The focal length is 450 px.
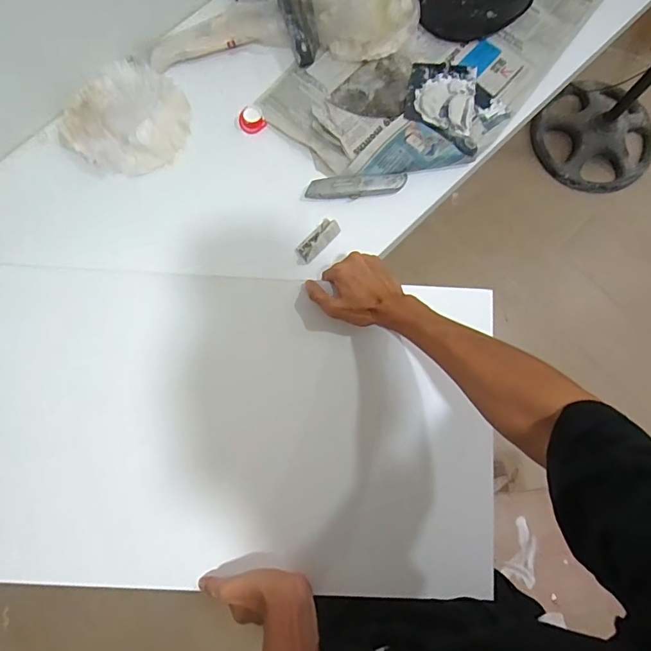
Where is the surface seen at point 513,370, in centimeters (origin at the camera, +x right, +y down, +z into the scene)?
(17.3, 4.1, 41.4)

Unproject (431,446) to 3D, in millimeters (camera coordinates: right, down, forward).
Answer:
(135, 154, 573)

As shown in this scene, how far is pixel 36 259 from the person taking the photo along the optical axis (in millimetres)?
648

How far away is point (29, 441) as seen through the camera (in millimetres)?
597

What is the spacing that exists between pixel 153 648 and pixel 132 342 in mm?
1209

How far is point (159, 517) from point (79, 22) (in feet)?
3.34

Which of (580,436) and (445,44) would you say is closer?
(580,436)

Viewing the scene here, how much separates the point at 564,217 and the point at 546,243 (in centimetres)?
10.2

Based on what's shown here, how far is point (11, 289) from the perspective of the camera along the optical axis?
594mm

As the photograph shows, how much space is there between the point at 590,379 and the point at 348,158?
1.17m

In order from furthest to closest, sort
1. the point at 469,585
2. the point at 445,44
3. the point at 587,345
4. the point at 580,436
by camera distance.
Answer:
1. the point at 587,345
2. the point at 445,44
3. the point at 469,585
4. the point at 580,436

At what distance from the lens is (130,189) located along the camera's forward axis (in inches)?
26.43

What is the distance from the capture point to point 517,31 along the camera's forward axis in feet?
2.36

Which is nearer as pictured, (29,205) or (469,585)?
(469,585)

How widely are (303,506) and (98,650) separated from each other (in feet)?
3.92

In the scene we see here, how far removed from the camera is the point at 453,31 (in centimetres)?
70.5

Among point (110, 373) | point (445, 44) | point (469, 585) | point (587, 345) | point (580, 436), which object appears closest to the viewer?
point (580, 436)

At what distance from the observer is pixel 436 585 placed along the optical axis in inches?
21.17

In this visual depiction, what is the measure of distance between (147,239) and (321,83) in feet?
1.18

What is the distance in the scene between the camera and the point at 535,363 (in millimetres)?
413

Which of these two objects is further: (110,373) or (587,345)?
(587,345)

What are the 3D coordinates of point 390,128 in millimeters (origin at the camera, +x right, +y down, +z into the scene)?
(96, -292, 665)

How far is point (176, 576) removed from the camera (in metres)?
0.55
